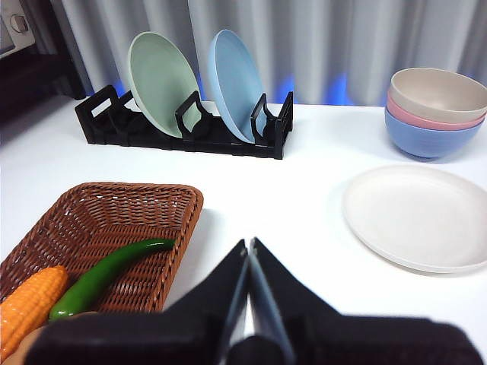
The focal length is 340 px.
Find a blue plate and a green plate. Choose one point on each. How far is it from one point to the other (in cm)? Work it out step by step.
Blue plate: at (237, 80), depth ≈ 62.6 cm
Green plate: at (163, 80), depth ≈ 66.4 cm
Difference across the image ≈ 14.3 cm
Depth difference = 66.4 - 62.6 = 3.8 cm
Straight-line distance = √(difference across the image² + depth difference²) = √(14.3² + 3.8²) = 14.8 cm
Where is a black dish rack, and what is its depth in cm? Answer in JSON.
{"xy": [191, 133], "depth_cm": 65.7}
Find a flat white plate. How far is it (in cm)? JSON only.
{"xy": [418, 217], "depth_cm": 47.2}
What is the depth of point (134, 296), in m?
0.39
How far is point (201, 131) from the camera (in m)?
0.67
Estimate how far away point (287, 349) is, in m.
0.07
